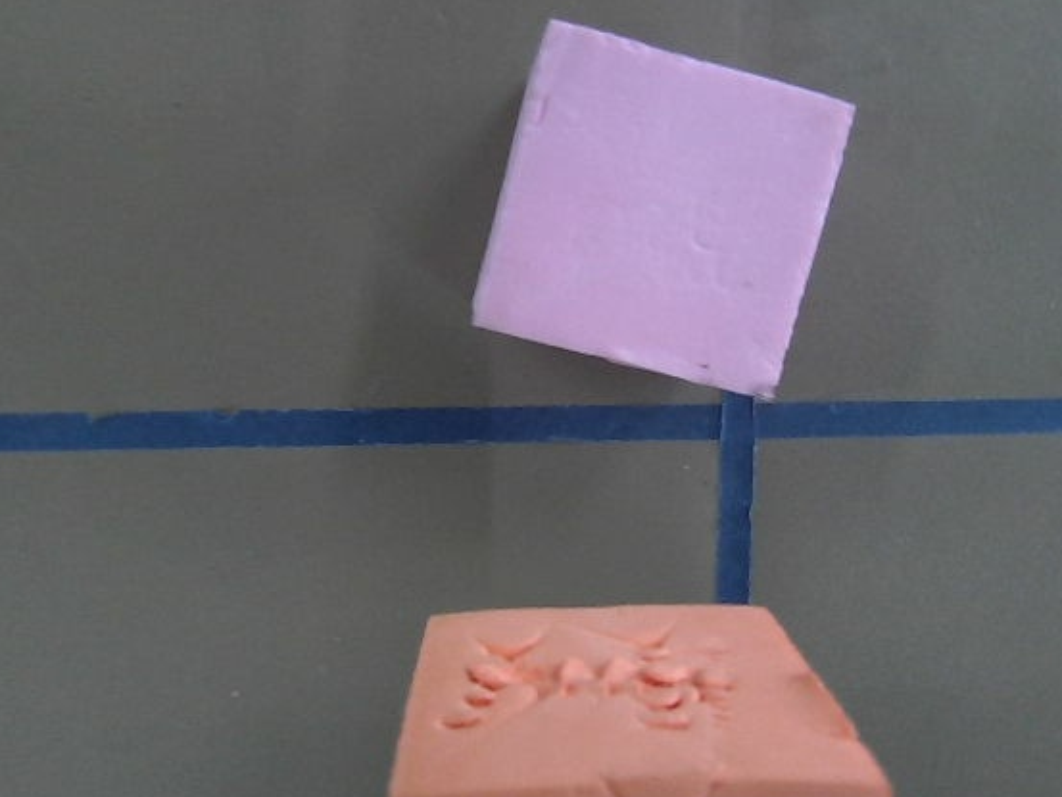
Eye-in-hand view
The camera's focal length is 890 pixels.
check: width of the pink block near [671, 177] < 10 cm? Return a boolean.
true
